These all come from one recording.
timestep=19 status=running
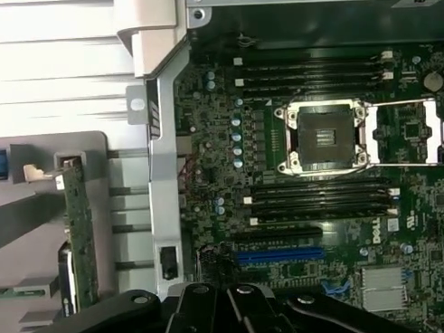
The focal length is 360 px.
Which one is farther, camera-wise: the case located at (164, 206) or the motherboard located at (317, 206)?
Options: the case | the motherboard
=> the motherboard
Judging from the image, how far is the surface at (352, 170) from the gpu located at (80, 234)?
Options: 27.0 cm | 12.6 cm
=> 27.0 cm
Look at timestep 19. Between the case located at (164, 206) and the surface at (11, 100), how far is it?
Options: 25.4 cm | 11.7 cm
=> 25.4 cm
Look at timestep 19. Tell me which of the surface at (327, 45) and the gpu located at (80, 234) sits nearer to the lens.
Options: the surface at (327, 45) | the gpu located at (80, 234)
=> the gpu located at (80, 234)
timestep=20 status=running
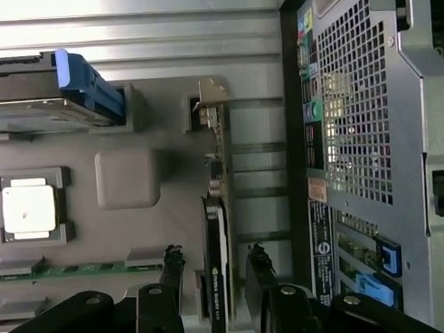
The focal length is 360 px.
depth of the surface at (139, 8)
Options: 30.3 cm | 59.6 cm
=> 30.3 cm
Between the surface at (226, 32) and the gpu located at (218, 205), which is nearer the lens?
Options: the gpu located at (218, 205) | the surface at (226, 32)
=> the gpu located at (218, 205)
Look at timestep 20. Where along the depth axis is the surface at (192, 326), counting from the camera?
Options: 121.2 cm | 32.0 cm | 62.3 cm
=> 32.0 cm
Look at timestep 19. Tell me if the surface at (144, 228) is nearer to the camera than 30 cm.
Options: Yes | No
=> No
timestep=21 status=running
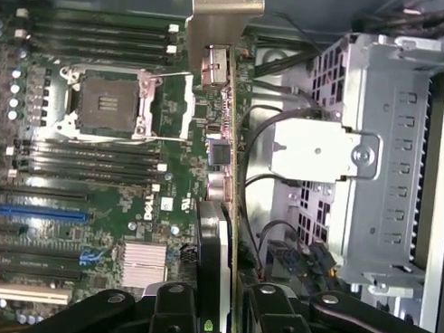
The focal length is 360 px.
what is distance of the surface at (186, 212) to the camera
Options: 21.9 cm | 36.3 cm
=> 36.3 cm
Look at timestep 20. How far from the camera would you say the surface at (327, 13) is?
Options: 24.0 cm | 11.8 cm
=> 24.0 cm
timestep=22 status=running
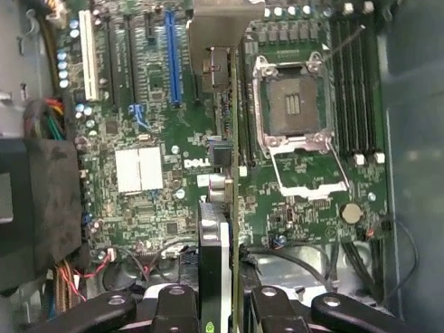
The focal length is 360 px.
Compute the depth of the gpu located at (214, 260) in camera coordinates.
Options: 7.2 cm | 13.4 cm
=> 13.4 cm
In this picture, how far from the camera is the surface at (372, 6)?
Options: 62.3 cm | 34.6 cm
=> 34.6 cm
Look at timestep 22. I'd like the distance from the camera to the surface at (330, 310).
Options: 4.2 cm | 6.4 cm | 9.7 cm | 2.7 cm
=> 9.7 cm
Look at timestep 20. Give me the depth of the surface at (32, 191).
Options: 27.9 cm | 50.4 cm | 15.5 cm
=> 27.9 cm
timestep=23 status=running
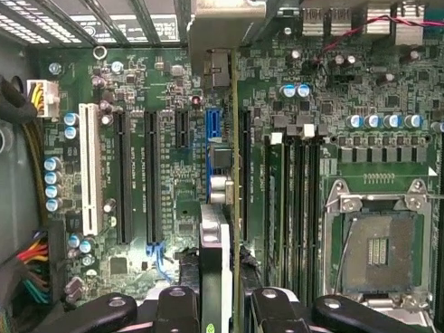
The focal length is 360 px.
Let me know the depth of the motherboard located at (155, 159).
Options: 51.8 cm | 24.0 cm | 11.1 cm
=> 24.0 cm
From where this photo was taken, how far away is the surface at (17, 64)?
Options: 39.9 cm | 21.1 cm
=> 21.1 cm
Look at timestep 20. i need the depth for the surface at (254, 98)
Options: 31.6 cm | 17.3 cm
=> 31.6 cm
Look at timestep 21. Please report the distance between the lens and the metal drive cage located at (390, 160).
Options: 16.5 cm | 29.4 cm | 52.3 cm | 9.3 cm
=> 29.4 cm
